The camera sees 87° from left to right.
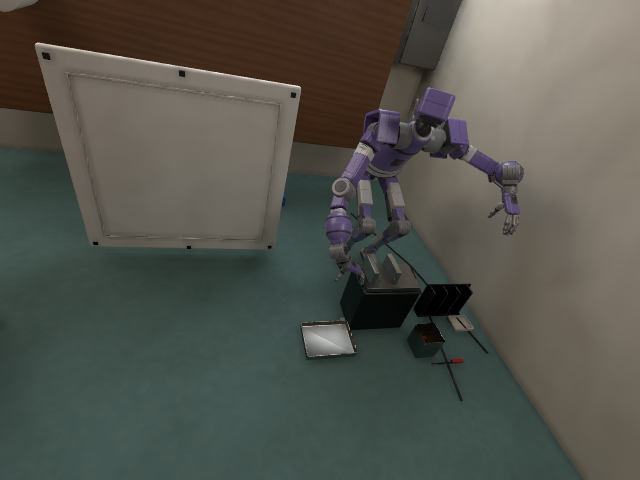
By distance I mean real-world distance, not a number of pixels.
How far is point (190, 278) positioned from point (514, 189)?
1649 millimetres

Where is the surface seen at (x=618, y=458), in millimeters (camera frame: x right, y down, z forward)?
(1184, 867, 1327)

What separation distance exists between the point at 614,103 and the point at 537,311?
97.6 centimetres

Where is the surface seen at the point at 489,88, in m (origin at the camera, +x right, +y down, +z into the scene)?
(1.023, -0.914, 2.018)

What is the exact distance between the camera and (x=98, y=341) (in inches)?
57.81

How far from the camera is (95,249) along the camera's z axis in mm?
1865

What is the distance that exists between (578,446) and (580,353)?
409 mm

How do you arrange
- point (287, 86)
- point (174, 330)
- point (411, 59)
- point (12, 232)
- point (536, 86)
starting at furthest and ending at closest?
point (411, 59) > point (12, 232) > point (536, 86) > point (174, 330) > point (287, 86)

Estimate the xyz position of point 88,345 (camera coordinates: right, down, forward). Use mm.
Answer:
(-1001, 456, 1446)

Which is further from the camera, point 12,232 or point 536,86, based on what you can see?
point 12,232

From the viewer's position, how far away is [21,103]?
1946mm

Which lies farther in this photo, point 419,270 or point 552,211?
point 419,270

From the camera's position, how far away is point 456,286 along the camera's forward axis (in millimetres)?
1949

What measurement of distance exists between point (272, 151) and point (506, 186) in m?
1.077

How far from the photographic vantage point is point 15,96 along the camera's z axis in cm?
191.8

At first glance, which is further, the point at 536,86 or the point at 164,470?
the point at 536,86

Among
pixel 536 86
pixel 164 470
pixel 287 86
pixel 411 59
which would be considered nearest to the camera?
pixel 164 470

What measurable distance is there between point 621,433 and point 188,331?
1.867m

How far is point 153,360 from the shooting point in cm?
145.5

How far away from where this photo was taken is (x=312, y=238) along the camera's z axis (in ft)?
7.727

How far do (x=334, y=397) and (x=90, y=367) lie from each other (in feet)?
3.390

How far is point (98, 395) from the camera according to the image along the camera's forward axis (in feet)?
4.279

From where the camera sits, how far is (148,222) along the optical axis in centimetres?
177.9
